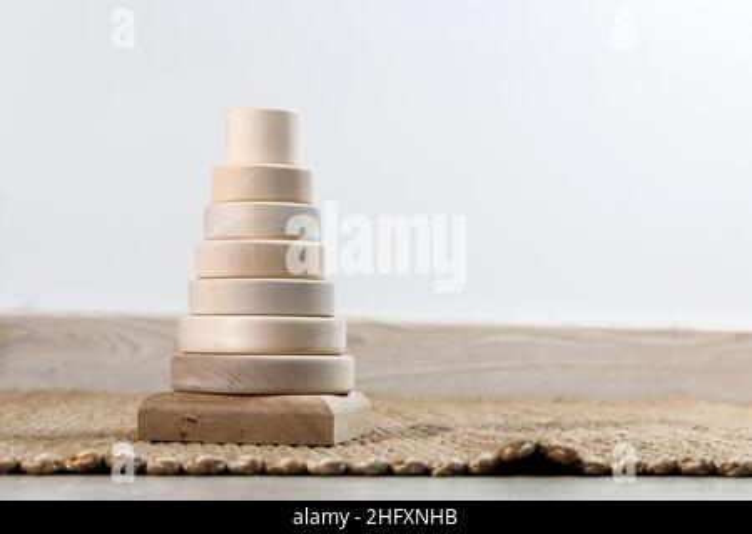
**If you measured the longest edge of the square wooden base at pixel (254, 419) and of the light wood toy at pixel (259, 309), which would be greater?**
light wood toy

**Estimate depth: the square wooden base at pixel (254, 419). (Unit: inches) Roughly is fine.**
38

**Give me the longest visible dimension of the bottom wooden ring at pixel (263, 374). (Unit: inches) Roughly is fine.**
4

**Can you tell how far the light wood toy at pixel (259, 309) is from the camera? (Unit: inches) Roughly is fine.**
39

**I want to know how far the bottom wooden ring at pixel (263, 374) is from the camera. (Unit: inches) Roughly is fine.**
38

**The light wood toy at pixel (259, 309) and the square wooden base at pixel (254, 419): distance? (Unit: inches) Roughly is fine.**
2

